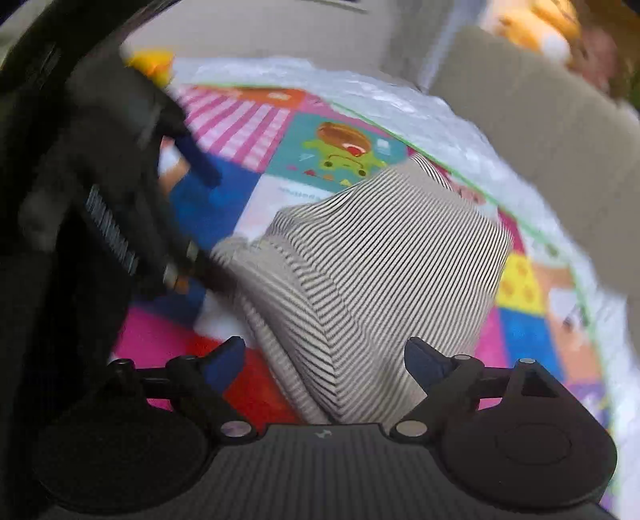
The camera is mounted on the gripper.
Q1. What's the z-distance of pixel x=395, y=116 from the camera?
[a] 32.1cm
[b] 55.1cm
A1. b

Q2. Give me the depth of pixel x=370, y=47.
[a] 144.4cm
[b] 225.0cm
A2. a

Q3. So how far away from us is pixel x=443, y=83 in this picture?
[a] 80.3cm
[b] 55.0cm
A3. a

Q4. Which one is closer up, pixel x=190, y=177 or pixel x=573, y=276?
[a] pixel x=190, y=177
[b] pixel x=573, y=276
A4. a

Q5. does pixel x=552, y=156 sit further than 100cm away from the lens
[a] Yes
[b] No
A5. b

Q6. Measure pixel x=395, y=116 to pixel x=573, y=276, straight line.
[a] 95.0cm
[b] 22.8cm
[c] 46.6cm
[d] 11.2cm
A6. c

